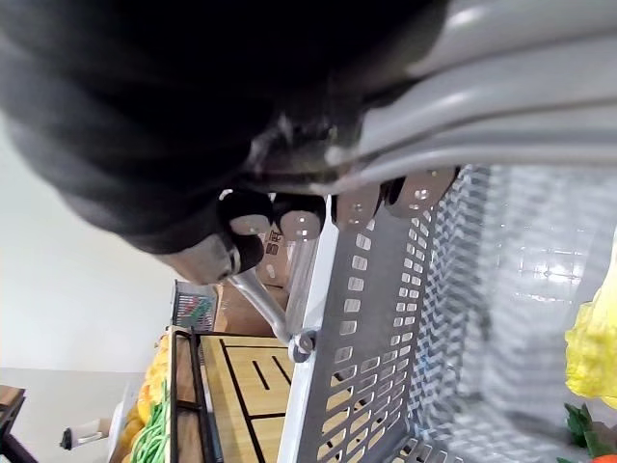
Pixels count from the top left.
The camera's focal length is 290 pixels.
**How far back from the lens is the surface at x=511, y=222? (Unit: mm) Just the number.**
265

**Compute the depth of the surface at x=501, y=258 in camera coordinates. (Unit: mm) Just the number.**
267

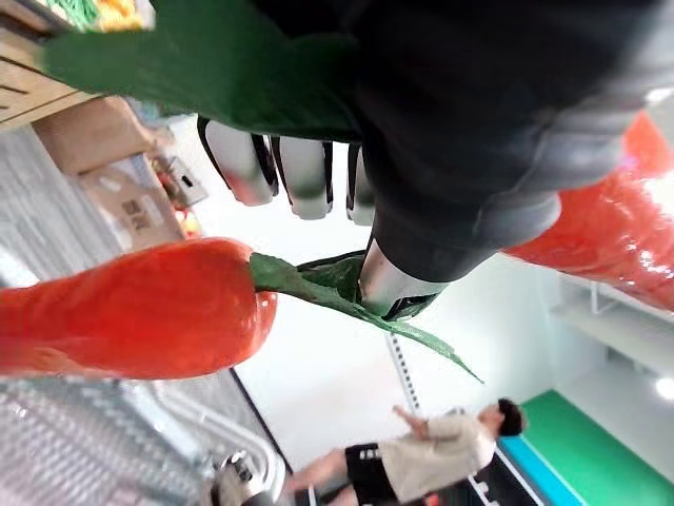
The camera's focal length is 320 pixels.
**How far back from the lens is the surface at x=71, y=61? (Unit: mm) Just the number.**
75

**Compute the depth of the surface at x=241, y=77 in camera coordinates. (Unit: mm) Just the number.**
73

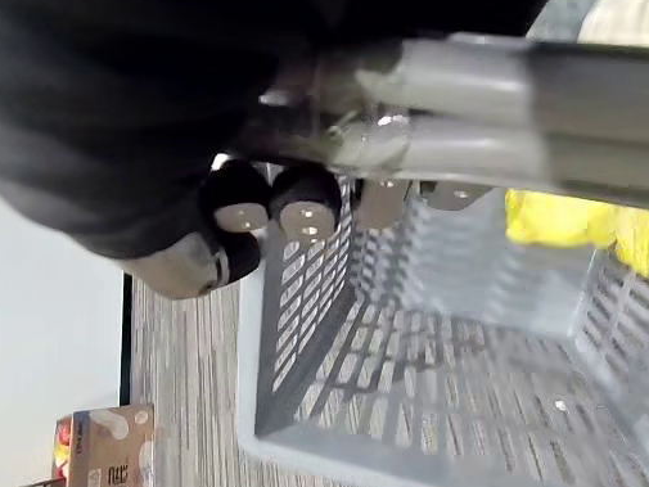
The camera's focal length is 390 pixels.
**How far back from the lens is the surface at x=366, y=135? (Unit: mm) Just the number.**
78

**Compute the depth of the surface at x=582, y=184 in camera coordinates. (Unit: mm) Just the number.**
72

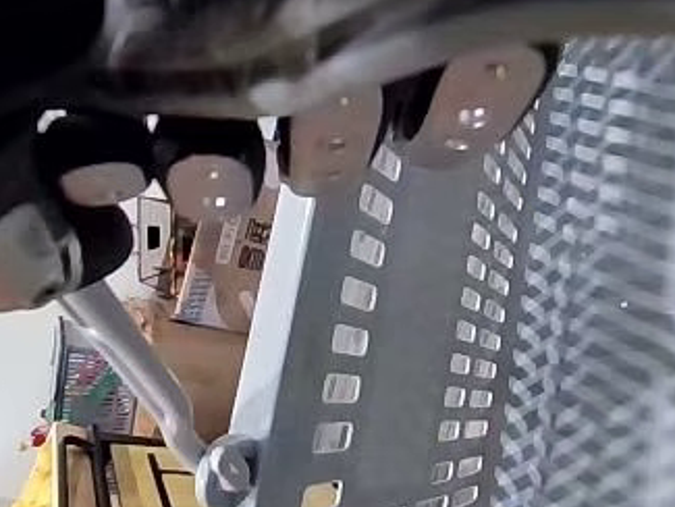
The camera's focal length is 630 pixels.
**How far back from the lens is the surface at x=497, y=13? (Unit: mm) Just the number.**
68

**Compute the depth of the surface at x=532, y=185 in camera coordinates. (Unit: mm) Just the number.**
316

